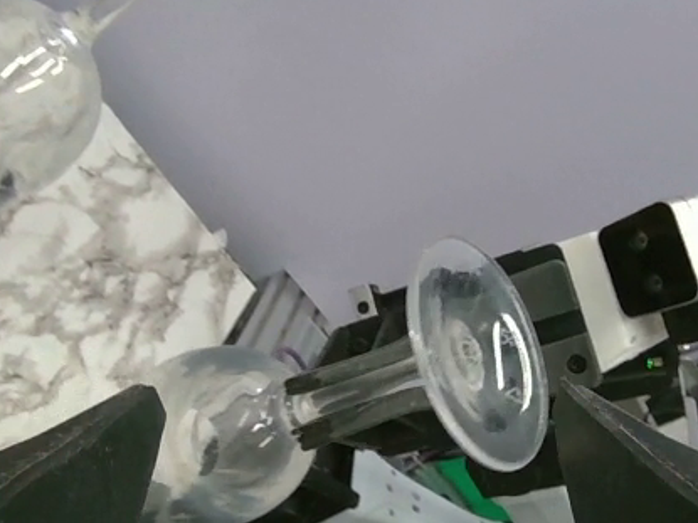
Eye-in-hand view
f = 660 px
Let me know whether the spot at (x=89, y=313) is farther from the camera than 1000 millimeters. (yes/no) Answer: no
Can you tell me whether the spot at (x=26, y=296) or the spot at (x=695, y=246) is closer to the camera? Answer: the spot at (x=695, y=246)
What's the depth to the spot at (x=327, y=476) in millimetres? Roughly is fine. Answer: 447 millimeters
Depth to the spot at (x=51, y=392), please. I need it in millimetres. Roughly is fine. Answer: 471 millimeters
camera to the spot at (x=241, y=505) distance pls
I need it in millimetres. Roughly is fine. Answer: 254 millimeters
